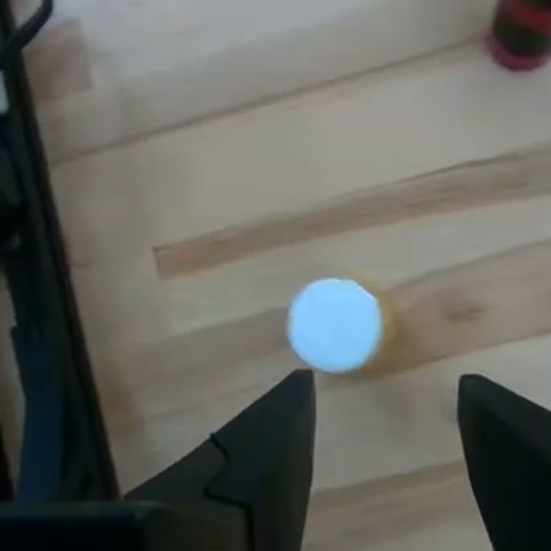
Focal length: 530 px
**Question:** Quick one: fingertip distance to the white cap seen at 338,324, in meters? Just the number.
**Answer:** 0.046

